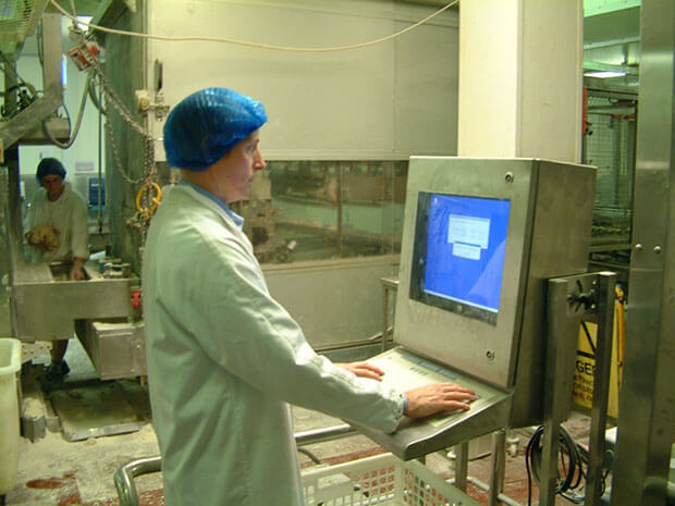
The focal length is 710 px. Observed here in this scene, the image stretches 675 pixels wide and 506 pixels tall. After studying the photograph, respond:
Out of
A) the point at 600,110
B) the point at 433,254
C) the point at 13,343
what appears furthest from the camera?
the point at 600,110

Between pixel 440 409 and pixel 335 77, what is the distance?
2934 millimetres

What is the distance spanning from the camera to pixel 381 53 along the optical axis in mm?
4219

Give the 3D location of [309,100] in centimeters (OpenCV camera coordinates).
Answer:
(-16, -87, 404)

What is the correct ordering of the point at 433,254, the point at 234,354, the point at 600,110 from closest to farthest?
the point at 234,354 → the point at 433,254 → the point at 600,110

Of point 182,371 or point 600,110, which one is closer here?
point 182,371

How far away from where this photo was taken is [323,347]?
4.23m

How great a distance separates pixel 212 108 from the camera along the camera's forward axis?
4.72ft

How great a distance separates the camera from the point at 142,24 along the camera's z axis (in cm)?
364

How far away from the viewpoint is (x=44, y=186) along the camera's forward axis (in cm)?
459

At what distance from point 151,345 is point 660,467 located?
43.0 inches

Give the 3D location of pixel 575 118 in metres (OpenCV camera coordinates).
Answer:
(1.01, -0.57, 2.99)

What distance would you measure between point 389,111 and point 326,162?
20.5 inches

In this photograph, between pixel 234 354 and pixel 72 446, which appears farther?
pixel 72 446

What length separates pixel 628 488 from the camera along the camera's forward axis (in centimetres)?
150

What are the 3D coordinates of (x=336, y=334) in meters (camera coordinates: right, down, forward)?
(0.00, 0.49, 4.27)

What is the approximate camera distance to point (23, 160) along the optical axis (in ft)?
22.7

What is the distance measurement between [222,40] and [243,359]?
2.75m

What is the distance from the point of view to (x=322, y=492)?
198 cm

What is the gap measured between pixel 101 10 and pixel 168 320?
3.54m

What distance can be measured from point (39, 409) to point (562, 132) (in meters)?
2.92

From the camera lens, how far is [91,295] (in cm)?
371

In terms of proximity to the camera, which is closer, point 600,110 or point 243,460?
point 243,460
